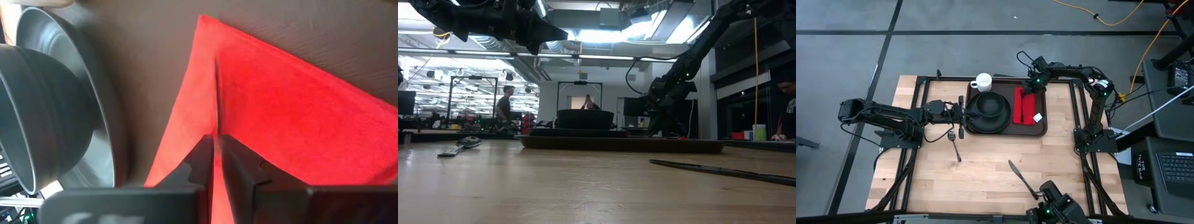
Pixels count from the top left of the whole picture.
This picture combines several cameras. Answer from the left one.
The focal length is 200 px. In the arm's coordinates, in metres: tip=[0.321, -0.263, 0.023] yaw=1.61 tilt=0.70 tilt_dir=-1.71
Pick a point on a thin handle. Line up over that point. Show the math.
Thin handle: pixel (216, 99)
Where the gripper would land: (236, 135)
Gap right in the picture ~ -0.012 m
Gap up in the picture ~ 0.022 m
Picture right, in the arm's axes = (cos(yaw), sin(yaw)) = (cos(1.61), sin(1.61)) = (-0.039, 0.999)
Picture up, in the arm's axes = (-sin(yaw), cos(yaw)) = (-0.999, -0.039)
Move = gap right * picture right + gap up * picture up = -0.012 * (-0.039, 0.999) + 0.022 * (-0.999, -0.039) = (-0.022, -0.013) m
Goal = tip + move = (0.321, -0.263) + (-0.022, -0.013) = (0.299, -0.276) m
Length of the move = sqrt((-0.022)**2 + (-0.013)**2) = 0.026 m
Lined up to begin with (within 0.02 m)? 0.026 >= 0.02, so no
